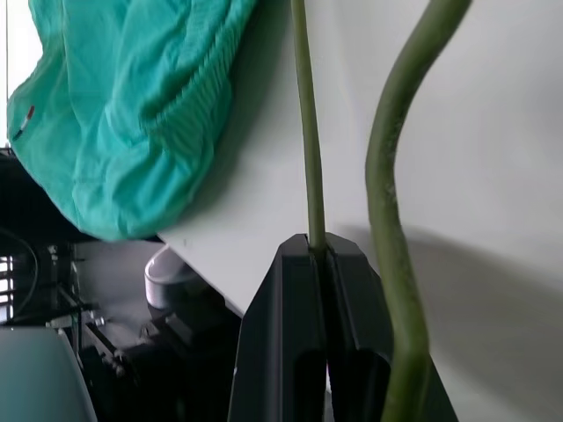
What is the depth value of point (498, 237) in cm?

9.0 cm or so.

What is the depth value of point (82, 178) in cm?

22.3 cm or so.

What is the depth value of point (478, 146) in cm?

9.1 cm or so.

What is the depth value of point (339, 244) in cm?

8.1 cm or so.

What is the depth value of point (379, 327) in cm?

6.0 cm or so.

What is the depth value of point (388, 212) in cm?

5.8 cm or so.

